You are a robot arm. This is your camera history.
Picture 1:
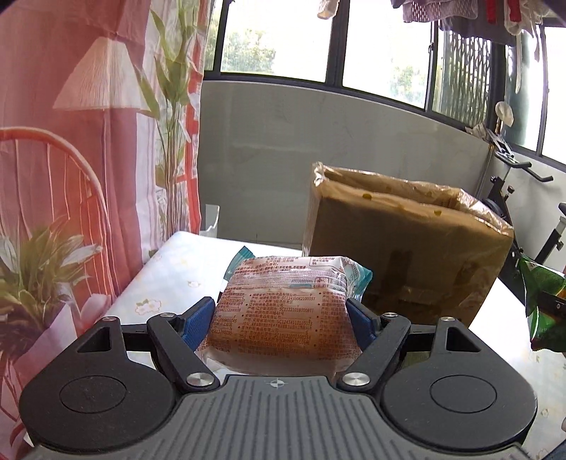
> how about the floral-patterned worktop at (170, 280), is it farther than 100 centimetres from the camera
no
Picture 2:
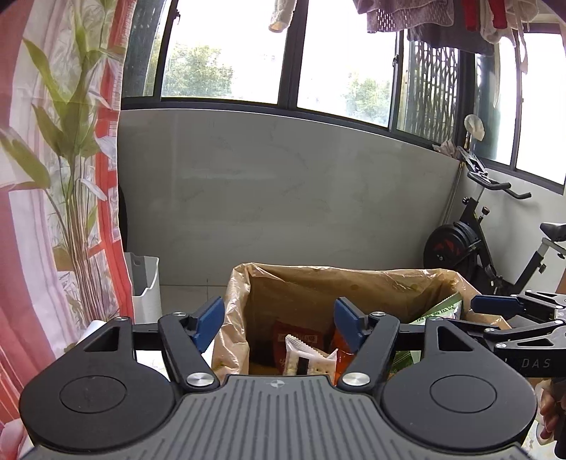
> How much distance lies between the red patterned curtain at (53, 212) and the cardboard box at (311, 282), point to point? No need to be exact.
approximately 46 centimetres
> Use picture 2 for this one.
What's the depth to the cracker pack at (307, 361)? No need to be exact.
approximately 23 centimetres
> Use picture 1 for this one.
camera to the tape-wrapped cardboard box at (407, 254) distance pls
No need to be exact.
approximately 30 centimetres
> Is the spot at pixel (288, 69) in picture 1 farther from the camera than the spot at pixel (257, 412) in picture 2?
yes
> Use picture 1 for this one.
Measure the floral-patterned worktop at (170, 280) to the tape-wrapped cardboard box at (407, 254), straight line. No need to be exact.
approximately 40 centimetres
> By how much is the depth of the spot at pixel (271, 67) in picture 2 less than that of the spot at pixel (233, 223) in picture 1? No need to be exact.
41 centimetres
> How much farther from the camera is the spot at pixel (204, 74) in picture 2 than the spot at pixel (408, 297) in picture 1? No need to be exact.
90 centimetres
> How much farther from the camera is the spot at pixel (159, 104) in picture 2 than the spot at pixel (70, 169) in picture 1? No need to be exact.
90 centimetres
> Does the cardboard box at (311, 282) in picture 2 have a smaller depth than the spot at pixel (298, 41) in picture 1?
yes
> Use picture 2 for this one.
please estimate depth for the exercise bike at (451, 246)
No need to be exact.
approximately 146 centimetres
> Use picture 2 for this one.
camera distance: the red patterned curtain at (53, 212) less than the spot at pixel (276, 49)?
yes
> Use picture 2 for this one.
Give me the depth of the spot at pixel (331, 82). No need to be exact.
approximately 140 centimetres
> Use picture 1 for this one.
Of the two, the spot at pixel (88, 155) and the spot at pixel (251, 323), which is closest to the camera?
the spot at pixel (251, 323)
